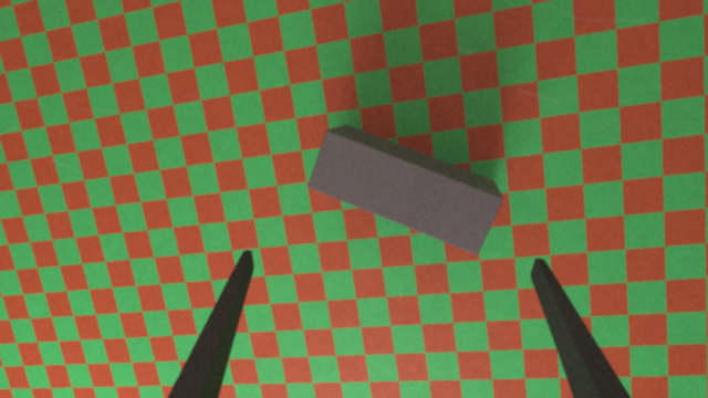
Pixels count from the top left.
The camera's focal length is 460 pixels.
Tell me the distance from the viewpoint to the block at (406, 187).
280 millimeters
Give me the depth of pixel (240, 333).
397 millimeters
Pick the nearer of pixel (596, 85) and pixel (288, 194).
Pixel (596, 85)
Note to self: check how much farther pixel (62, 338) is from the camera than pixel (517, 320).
90 millimeters
